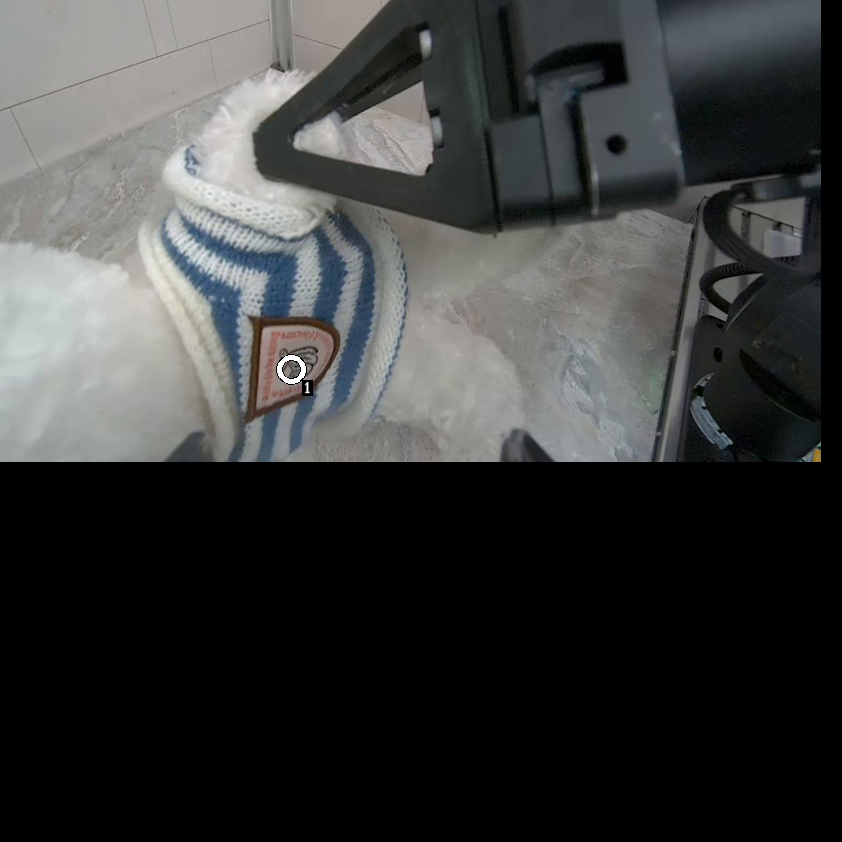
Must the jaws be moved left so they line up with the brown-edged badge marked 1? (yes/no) yes
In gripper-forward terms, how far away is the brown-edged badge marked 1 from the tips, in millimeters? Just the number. 43
